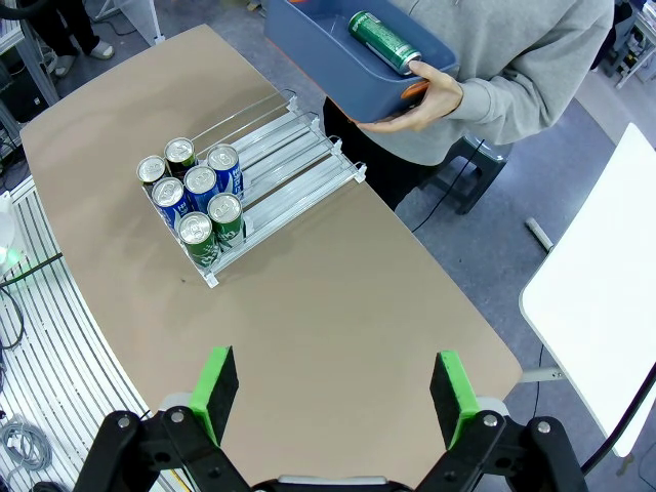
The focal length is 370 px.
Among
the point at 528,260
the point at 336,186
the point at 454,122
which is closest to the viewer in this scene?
the point at 454,122

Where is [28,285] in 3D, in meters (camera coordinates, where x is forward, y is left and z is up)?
(0.688, 0.732, -0.074)

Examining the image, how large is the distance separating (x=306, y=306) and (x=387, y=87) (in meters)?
0.389

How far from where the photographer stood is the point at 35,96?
1.356 meters

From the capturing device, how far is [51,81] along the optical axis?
1603mm

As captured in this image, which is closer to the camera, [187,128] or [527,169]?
[187,128]

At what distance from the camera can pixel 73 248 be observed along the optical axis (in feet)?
2.014

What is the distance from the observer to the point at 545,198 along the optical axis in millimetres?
1960

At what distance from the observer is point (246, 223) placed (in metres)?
0.676

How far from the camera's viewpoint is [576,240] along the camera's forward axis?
0.807 metres

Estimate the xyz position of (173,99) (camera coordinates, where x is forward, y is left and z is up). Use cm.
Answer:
(75.6, 35.8, 36.1)

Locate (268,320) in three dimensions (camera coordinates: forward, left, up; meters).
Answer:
(0.631, 0.104, -0.113)

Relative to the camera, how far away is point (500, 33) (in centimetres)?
46.1

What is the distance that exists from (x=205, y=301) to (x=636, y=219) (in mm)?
1244

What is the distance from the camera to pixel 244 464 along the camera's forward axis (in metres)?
0.545

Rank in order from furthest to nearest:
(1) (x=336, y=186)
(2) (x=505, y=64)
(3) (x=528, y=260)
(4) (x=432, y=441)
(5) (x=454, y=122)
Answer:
(3) (x=528, y=260), (1) (x=336, y=186), (5) (x=454, y=122), (4) (x=432, y=441), (2) (x=505, y=64)

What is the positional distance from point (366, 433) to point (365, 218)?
403 millimetres

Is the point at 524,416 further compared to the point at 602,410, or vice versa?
the point at 524,416

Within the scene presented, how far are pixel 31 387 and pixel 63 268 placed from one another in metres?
0.302

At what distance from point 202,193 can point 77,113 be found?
0.521 metres

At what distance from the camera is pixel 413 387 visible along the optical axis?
0.627 metres

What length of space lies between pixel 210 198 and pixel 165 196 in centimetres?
7.6

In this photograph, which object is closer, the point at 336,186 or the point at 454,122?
the point at 454,122
